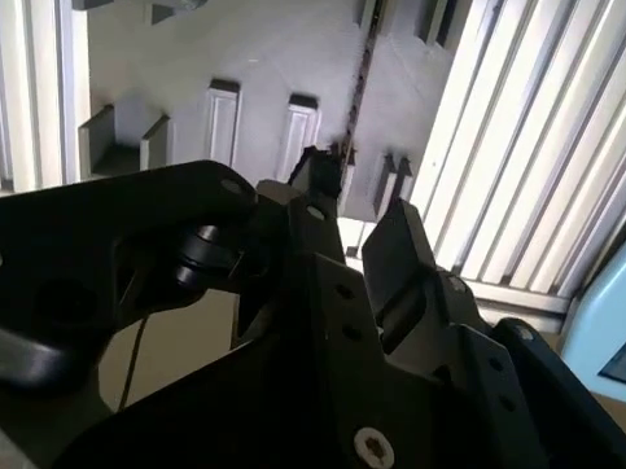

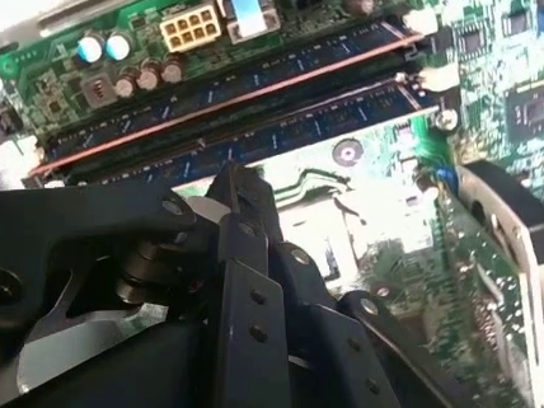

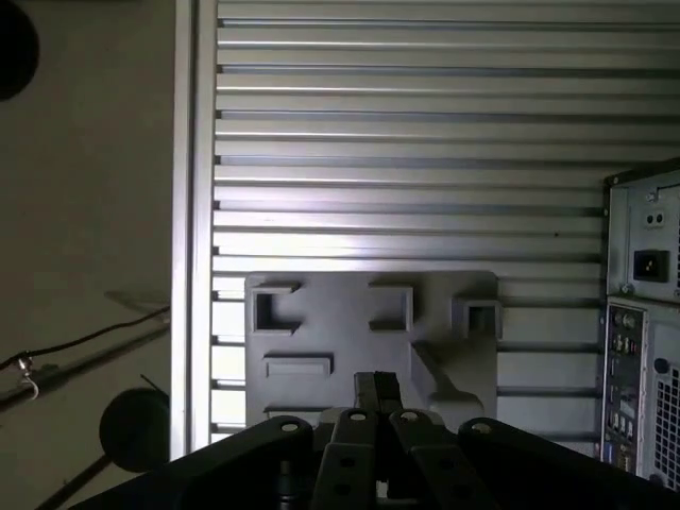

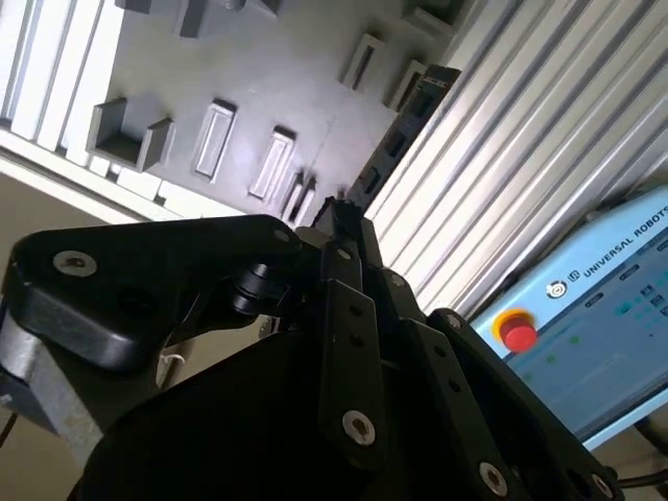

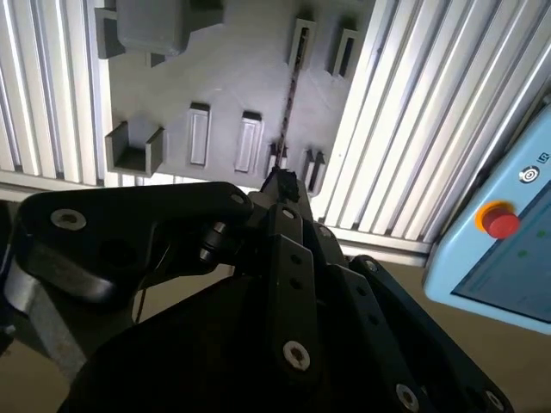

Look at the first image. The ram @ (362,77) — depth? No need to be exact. 294 mm
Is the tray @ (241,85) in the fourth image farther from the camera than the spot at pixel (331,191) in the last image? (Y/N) N
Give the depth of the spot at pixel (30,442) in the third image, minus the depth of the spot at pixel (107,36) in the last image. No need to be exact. 956 mm
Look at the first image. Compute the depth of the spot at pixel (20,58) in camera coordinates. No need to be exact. 305 mm
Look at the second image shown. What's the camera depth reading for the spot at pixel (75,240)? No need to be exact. 84 mm
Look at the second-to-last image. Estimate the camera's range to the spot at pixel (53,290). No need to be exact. 64 mm
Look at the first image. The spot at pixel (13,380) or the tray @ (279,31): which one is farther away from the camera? the tray @ (279,31)
